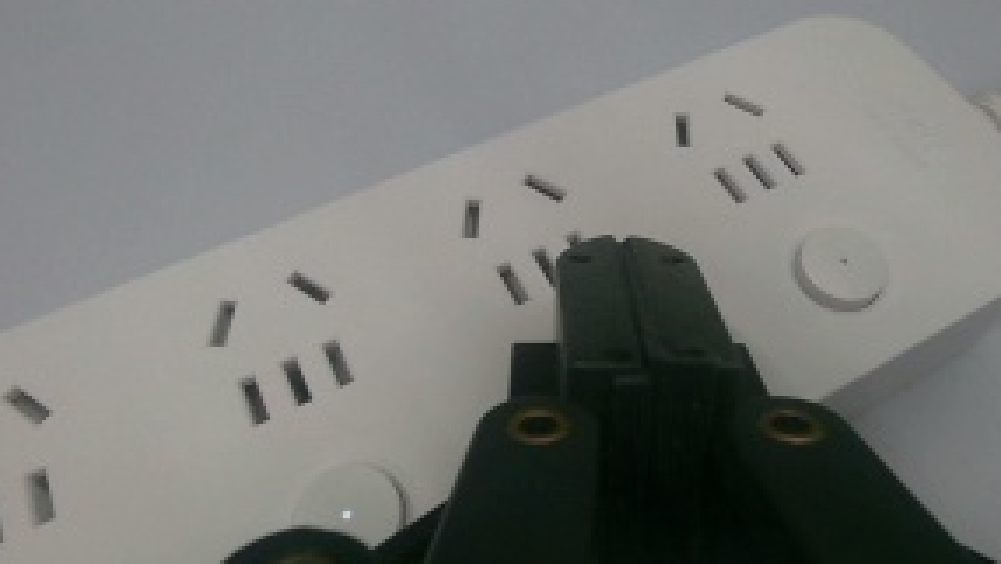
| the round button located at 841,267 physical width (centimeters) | 1.4 |
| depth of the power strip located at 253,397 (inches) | 4.4 |
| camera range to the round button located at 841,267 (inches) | 4.8 |
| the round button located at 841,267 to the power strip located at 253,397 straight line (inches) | 3.7 |
